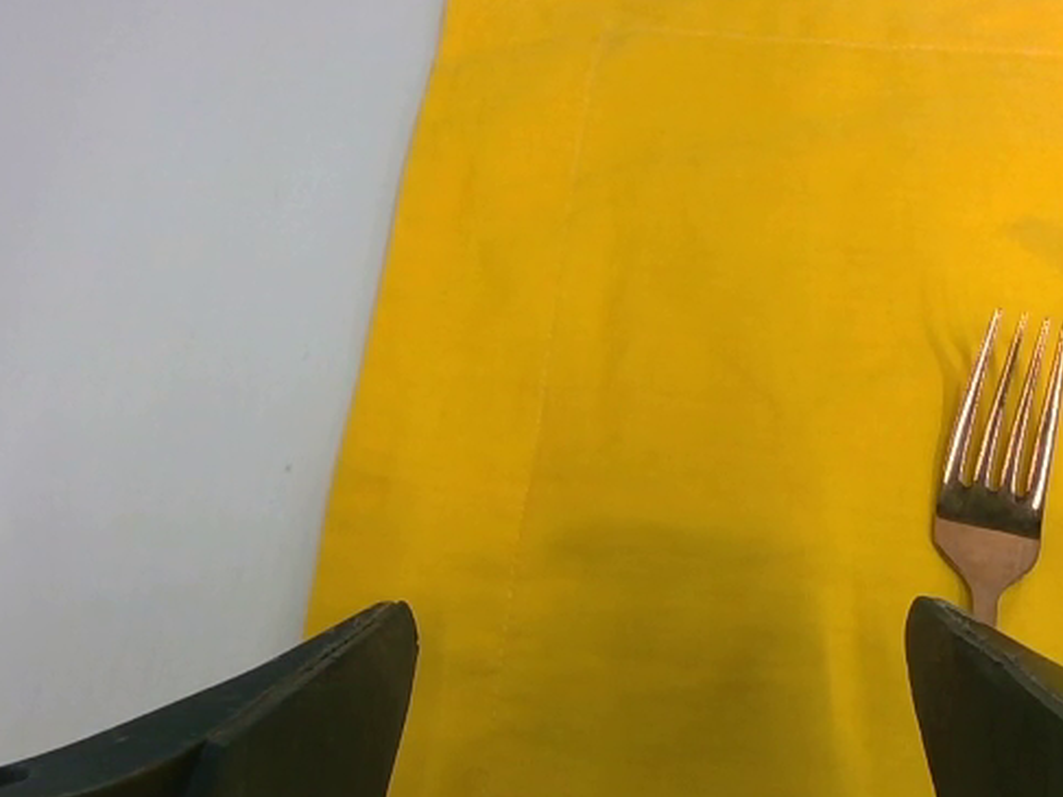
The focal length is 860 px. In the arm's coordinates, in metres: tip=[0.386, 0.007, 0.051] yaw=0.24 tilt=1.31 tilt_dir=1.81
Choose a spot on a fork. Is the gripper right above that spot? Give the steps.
Fork: pixel (989, 553)
Spot straight below the gripper: (656, 671)
Offset right in the picture ≈ 0.073 m
Offset up in the picture ≈ 0.026 m
Picture right, in the arm's axes = (cos(yaw), sin(yaw)) = (cos(0.24), sin(0.24)) = (0.971, 0.238)
Picture up, in the arm's axes = (-sin(yaw), cos(yaw)) = (-0.238, 0.971)
Move = offset right * picture right + offset up * picture up = 0.073 * (0.971, 0.238) + 0.026 * (-0.238, 0.971) = (0.065, 0.043) m
New position = tip + move = (0.386, 0.007) + (0.065, 0.043) = (0.451, 0.050) m
Distance to move = sqrt(0.065^2 + 0.043^2) = 0.078 m
Lined up (within 0.02 m)? 0.078 >= 0.02, so no
